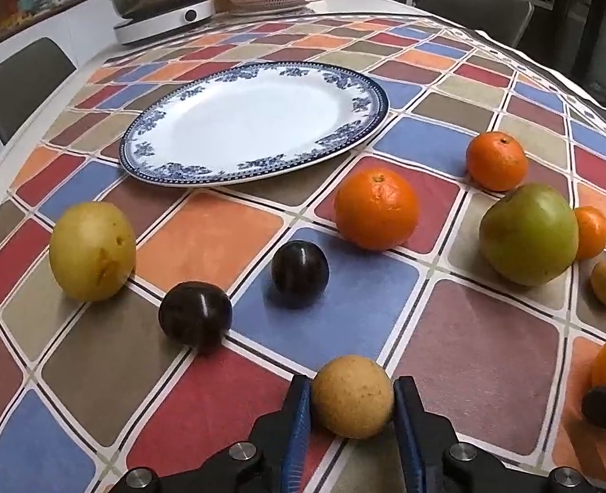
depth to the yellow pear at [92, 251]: 13.8 cm
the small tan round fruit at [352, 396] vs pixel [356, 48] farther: pixel [356, 48]
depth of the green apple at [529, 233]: 12.3 cm
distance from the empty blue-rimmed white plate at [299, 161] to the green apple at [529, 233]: 13.0 cm
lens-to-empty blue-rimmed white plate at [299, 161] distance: 20.2 cm
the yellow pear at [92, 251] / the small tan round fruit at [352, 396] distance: 12.5 cm
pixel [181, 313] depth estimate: 12.8 cm
